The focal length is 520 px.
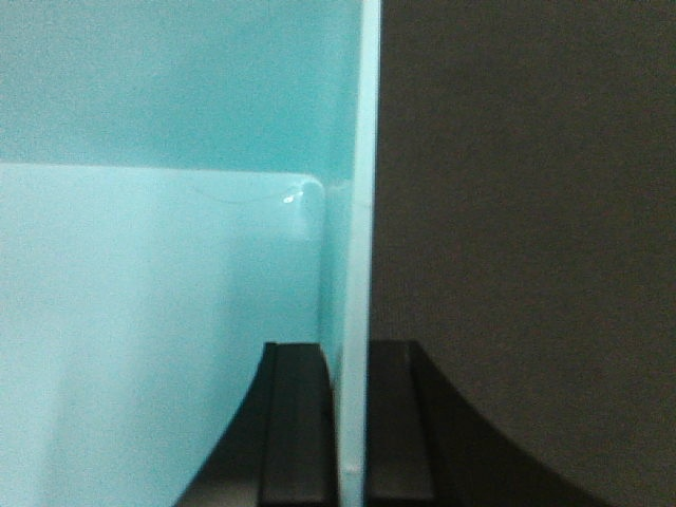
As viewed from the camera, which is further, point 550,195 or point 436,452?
point 550,195

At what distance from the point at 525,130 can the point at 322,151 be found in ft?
0.868

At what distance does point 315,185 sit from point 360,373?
13.4 cm

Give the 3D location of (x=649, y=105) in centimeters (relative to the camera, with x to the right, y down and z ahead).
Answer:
(25.1, -10.7, 43.0)

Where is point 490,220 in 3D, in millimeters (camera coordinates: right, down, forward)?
(110, -12, 383)

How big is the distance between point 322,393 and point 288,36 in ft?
0.391

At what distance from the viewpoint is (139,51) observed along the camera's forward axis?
0.596 ft

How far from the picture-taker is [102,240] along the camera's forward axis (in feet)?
0.675

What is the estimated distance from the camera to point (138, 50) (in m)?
0.181

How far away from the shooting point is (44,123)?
20.8cm

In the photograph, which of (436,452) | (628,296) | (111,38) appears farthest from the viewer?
(628,296)

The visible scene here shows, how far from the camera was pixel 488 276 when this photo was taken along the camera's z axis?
36.4 cm

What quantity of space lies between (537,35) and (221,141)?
1.185 ft

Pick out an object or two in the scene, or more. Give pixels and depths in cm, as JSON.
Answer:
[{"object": "blue bin", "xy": [158, 317], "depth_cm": 19.9}]

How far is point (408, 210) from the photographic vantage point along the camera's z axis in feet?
1.261

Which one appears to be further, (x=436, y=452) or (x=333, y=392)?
(x=333, y=392)

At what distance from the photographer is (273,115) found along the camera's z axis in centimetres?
20.6

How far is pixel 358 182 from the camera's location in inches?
4.33
